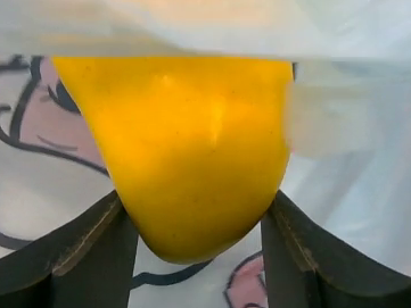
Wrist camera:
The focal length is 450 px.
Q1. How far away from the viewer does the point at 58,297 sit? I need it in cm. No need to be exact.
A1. 8 centimeters

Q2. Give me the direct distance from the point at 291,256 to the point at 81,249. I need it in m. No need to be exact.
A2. 0.04 meters

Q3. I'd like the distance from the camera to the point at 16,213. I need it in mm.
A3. 200 millimeters

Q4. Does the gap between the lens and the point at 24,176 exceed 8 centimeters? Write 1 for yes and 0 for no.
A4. 1

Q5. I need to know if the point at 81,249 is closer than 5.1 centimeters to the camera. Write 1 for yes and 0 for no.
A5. 0

